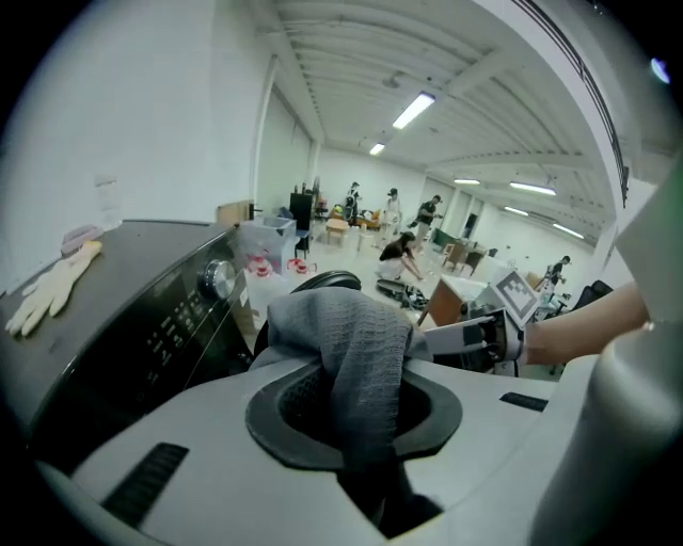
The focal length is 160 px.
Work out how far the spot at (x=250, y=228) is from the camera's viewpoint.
I'd estimate 1.391m.
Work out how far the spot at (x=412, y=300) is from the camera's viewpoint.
I'd estimate 2.032m.
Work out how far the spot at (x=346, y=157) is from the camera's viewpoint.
I'd estimate 4.743m.
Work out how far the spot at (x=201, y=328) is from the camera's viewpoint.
I'd estimate 0.182m.
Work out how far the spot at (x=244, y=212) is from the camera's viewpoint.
I'd estimate 1.483m.
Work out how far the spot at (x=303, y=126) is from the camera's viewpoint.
I'd estimate 2.957m.
